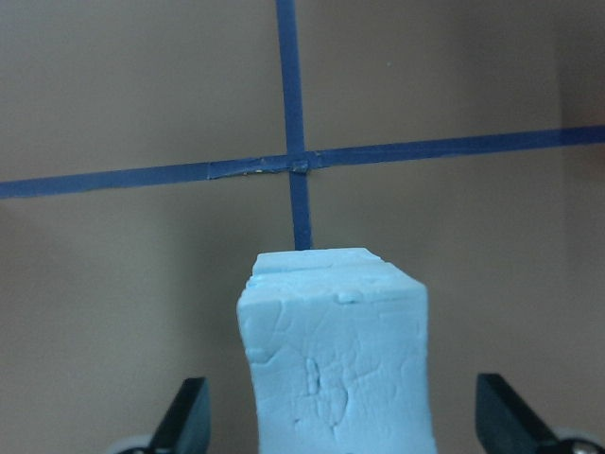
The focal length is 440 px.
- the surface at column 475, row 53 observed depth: 24 cm
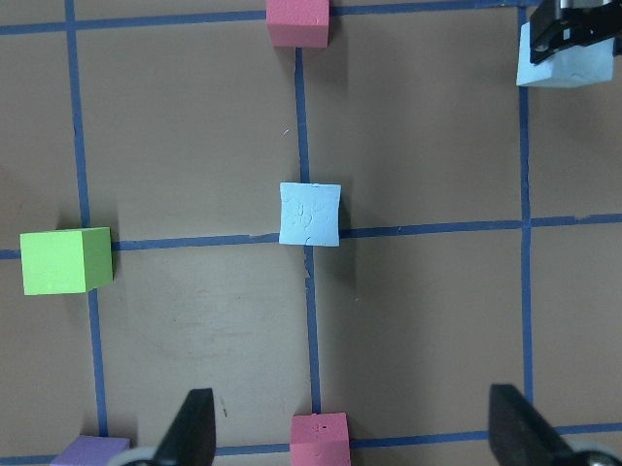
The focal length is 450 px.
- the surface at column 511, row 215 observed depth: 49 cm
